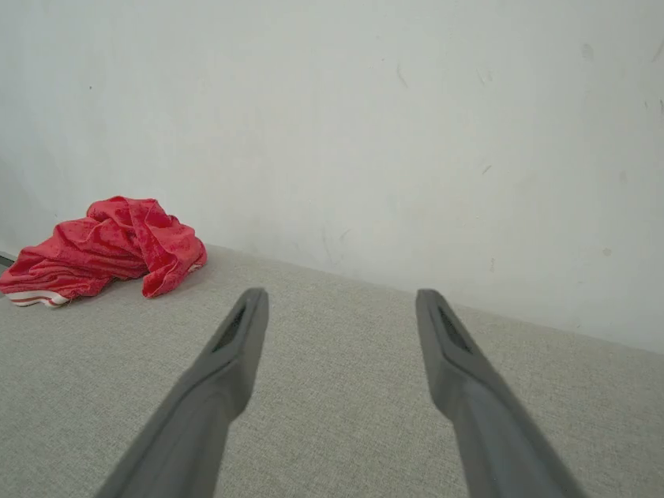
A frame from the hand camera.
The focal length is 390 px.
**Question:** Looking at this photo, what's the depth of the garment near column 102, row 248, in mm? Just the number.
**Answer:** 437

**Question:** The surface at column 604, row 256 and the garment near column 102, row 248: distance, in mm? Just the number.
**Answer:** 579

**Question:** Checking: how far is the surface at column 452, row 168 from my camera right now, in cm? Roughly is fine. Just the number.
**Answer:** 50

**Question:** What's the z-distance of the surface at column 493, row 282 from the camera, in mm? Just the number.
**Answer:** 536

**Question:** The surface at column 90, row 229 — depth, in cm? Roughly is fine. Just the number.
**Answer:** 45

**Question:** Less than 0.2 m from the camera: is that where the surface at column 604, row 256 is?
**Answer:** no

